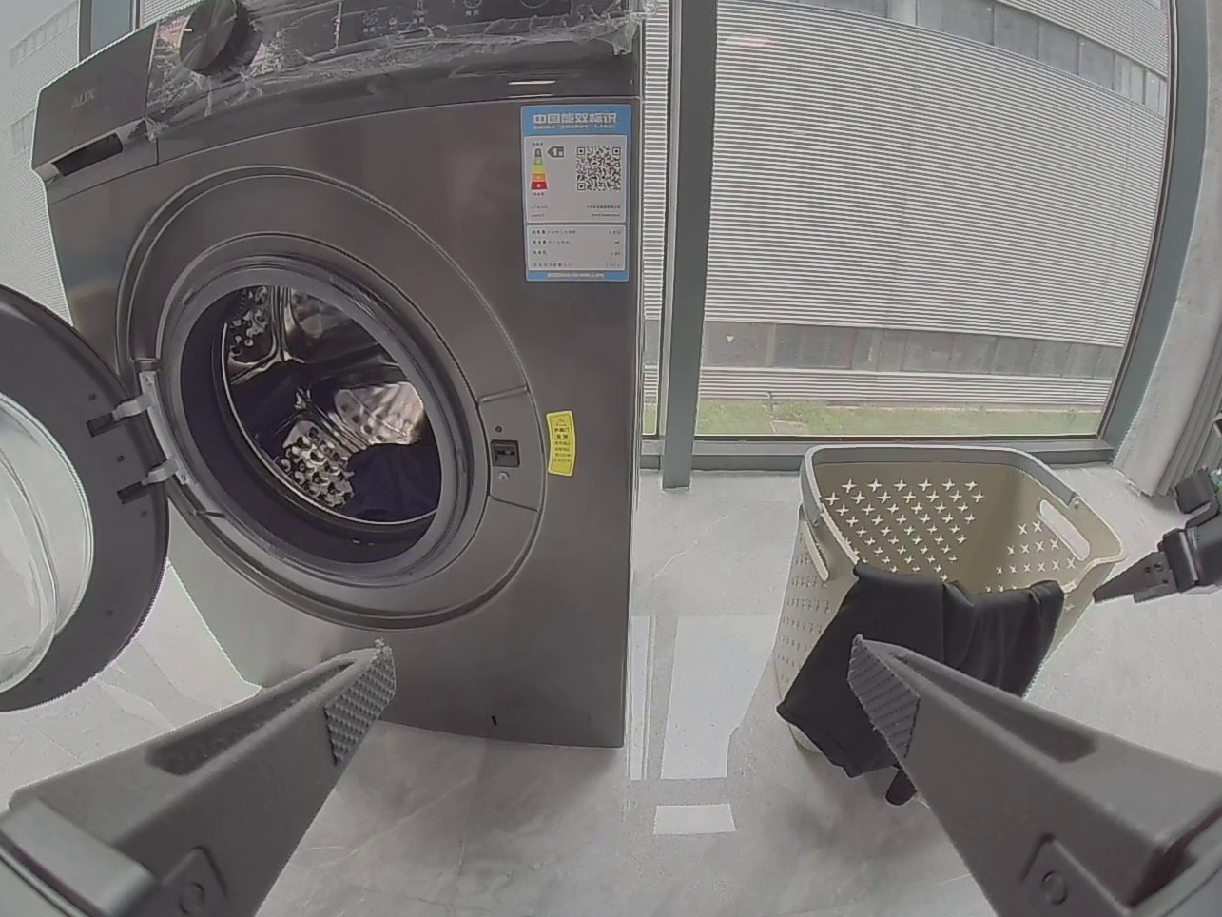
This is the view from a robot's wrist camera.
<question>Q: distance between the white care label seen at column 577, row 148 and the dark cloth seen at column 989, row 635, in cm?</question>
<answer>Around 56.1cm.</answer>
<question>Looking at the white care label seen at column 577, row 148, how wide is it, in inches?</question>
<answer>2.6in wide.</answer>
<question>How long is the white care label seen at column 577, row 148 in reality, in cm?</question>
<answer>About 10.8cm.</answer>
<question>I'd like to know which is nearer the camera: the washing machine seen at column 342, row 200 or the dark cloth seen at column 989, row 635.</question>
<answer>The washing machine, it seems.</answer>
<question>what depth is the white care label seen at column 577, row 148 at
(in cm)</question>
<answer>That's 27.6cm.</answer>
